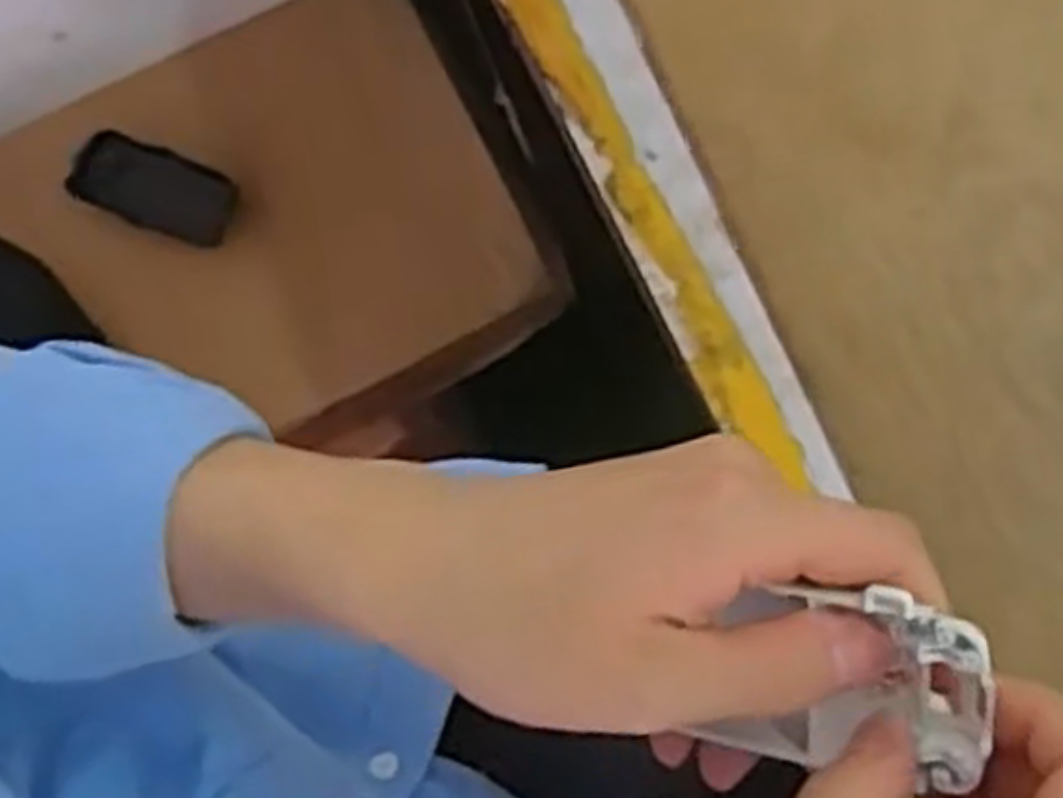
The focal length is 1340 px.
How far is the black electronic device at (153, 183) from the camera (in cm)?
90.6
